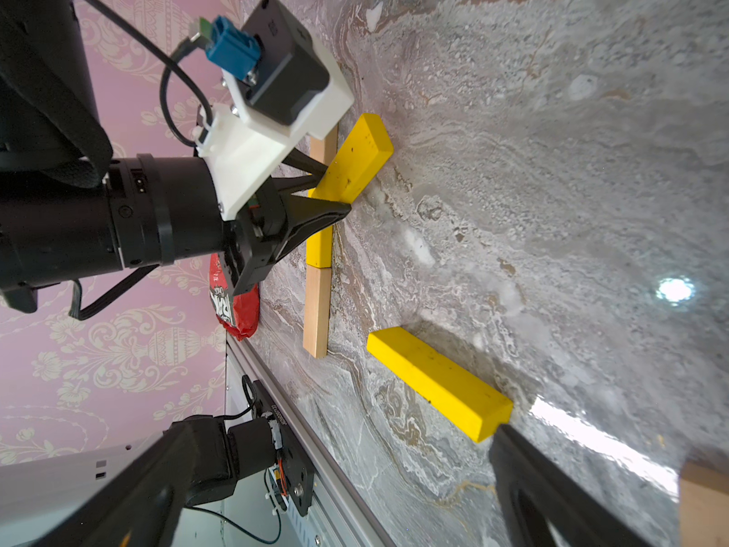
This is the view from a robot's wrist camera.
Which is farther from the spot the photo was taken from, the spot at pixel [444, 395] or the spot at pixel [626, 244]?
The spot at pixel [444, 395] is deeper.

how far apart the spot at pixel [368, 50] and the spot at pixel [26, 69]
224 millimetres or so.

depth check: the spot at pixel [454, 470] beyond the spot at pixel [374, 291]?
No.

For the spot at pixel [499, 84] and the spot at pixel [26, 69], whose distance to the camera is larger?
The spot at pixel [499, 84] is more distant.

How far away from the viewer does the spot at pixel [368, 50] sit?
The spot at pixel [368, 50] sits about 251 millimetres away.

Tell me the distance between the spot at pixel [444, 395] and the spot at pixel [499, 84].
Somewhere around 160 millimetres.

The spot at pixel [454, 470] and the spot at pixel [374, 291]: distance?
The distance is about 128 millimetres.

